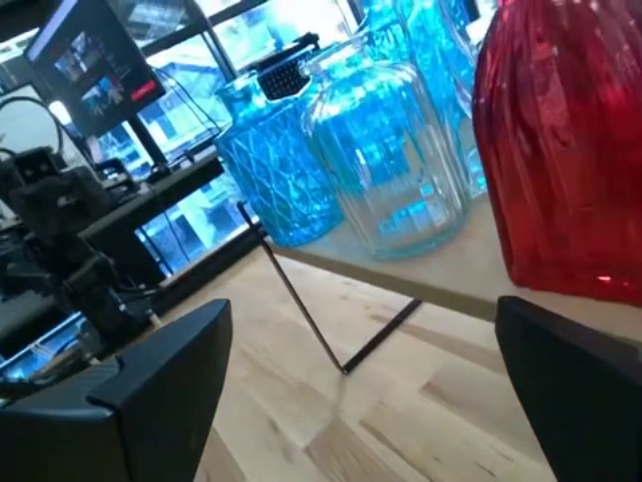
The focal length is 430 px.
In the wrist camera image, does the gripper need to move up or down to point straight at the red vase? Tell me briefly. Nudge it up.
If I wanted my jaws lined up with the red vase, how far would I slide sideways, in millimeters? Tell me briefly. Should be 62 mm right.
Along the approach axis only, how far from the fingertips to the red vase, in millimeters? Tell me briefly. It's 13 mm.
